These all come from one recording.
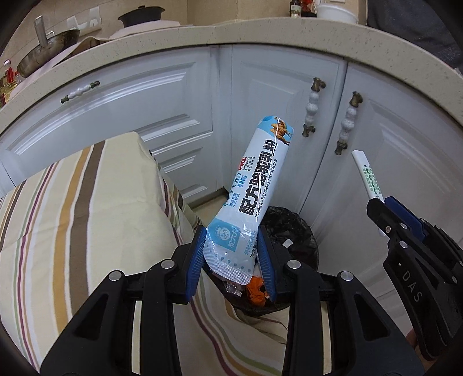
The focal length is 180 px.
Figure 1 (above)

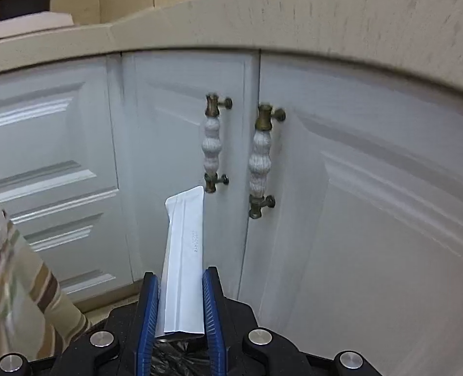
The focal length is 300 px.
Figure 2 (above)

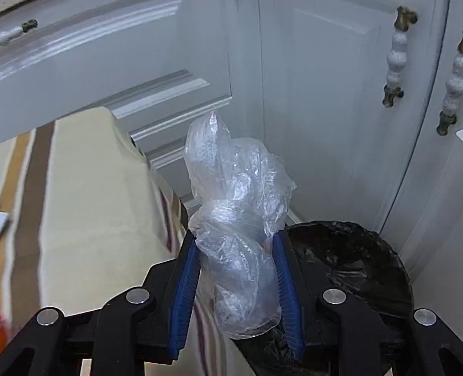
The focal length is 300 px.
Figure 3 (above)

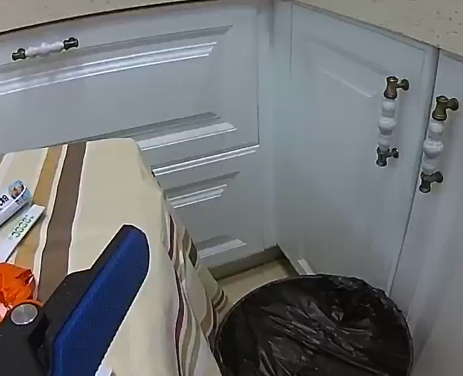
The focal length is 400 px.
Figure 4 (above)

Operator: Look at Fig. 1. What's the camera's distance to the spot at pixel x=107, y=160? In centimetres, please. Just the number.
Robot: 24.3
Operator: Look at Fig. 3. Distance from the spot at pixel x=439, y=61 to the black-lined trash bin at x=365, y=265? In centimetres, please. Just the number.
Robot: 33.5
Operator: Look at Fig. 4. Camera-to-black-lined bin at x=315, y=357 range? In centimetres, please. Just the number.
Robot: 56.5
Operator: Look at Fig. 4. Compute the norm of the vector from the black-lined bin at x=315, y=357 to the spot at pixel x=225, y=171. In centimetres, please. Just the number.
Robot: 43.2
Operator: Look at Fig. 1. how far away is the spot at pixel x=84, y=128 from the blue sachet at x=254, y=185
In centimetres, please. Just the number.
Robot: 50.5
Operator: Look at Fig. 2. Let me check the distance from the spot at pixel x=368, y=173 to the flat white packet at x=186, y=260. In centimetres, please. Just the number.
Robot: 16.5
